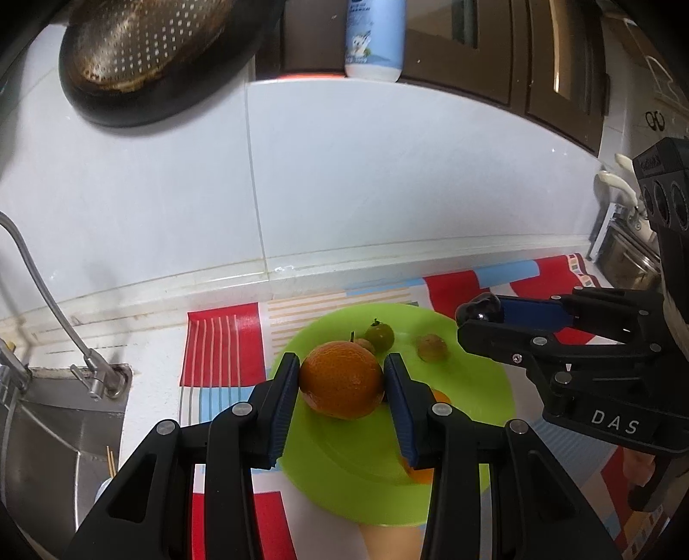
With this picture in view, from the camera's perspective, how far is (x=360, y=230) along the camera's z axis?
0.937 feet

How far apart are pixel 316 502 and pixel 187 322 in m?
0.242

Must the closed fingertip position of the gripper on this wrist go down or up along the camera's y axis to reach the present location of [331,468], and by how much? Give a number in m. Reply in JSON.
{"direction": "down", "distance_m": 0.092}

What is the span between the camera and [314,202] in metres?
0.252

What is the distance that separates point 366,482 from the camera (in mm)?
153

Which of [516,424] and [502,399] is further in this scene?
[502,399]

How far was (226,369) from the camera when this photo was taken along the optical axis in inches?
9.08

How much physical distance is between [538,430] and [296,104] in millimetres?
373

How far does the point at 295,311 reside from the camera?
0.284m

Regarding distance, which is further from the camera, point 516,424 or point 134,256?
point 134,256

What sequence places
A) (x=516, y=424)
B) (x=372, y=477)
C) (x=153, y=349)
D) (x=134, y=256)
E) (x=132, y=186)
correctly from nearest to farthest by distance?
(x=516, y=424) → (x=372, y=477) → (x=132, y=186) → (x=134, y=256) → (x=153, y=349)

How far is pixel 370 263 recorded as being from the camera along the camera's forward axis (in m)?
0.306

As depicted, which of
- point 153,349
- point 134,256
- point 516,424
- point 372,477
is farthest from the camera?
point 153,349

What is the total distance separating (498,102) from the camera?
26.6 cm

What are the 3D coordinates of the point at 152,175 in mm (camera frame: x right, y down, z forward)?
(-177, -110, 184)

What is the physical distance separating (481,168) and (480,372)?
23.6cm

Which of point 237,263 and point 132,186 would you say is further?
point 237,263

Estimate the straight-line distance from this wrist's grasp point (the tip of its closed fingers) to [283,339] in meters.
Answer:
0.147

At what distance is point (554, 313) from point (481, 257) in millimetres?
249

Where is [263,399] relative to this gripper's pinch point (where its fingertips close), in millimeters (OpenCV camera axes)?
(-26, 2, -48)

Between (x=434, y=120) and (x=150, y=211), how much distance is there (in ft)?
0.992

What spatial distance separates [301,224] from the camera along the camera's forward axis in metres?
0.264

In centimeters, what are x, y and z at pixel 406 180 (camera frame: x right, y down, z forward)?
(6.9, -11.9, 25.8)

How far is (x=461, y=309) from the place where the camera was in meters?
0.134

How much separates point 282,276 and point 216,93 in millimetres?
201

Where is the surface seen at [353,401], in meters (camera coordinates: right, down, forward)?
(0.005, 0.043, 0.098)

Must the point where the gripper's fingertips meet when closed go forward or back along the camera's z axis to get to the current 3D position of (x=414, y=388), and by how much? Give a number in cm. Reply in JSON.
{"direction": "back", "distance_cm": 4.4}
